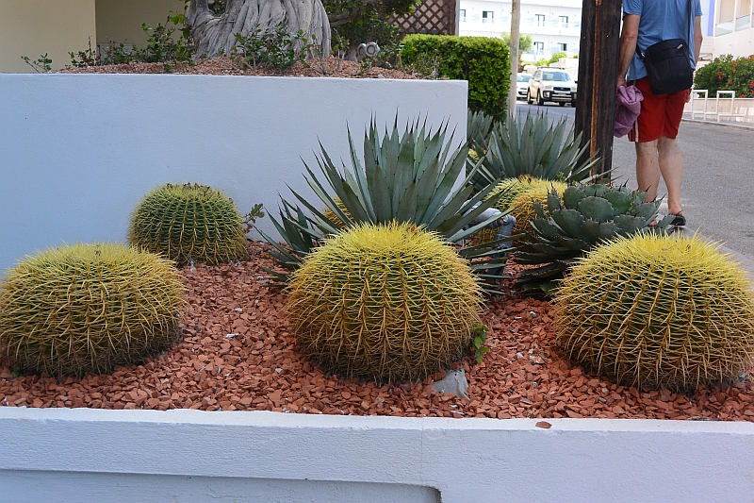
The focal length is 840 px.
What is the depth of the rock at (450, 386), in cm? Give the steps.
Endpoints: (431, 384), (468, 384)
Real span ≈ 9.3 cm
Span in pixels = 468 - 431 = 37 px
Distance = focal length × real span / span in pixels = 840 × 9.3 / 37 = 211.1 cm
